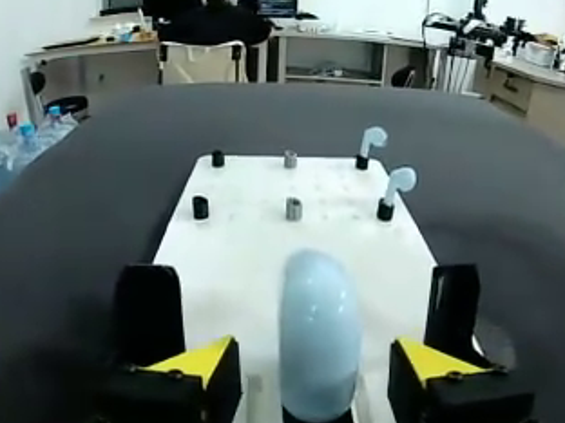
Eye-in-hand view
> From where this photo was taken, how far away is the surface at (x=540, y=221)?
I'd say 25.9 centimetres.
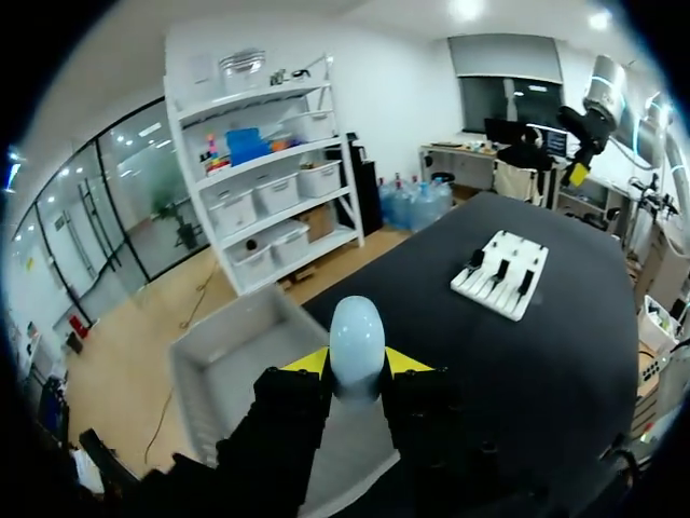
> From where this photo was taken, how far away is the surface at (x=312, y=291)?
I'd say 165.4 centimetres.
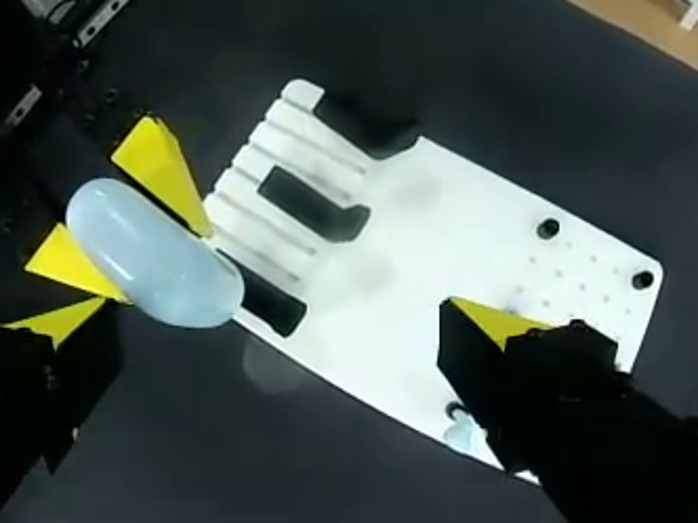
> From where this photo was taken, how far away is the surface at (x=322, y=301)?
I'd say 25.9 centimetres.
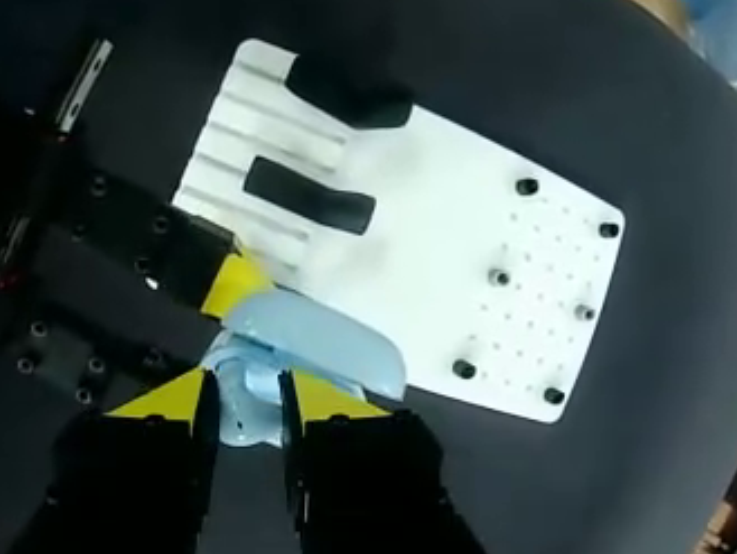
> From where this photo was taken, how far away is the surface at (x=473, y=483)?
I'd say 31.5 centimetres.
